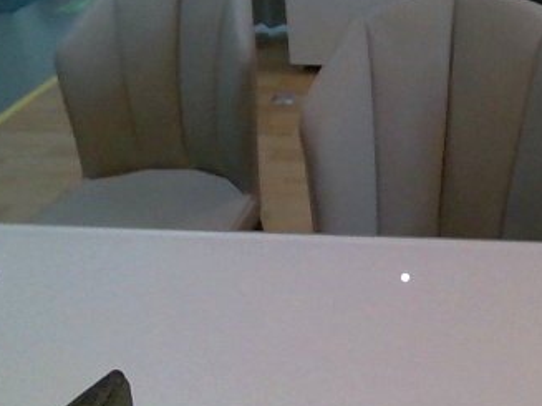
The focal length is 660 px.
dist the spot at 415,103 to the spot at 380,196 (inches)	6.6
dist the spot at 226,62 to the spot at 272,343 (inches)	32.2
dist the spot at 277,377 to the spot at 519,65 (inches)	25.7
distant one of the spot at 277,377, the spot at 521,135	spot at 521,135
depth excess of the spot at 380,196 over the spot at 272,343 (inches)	18.3
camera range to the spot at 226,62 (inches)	52.9
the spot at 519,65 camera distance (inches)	38.9
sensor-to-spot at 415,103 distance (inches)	40.9
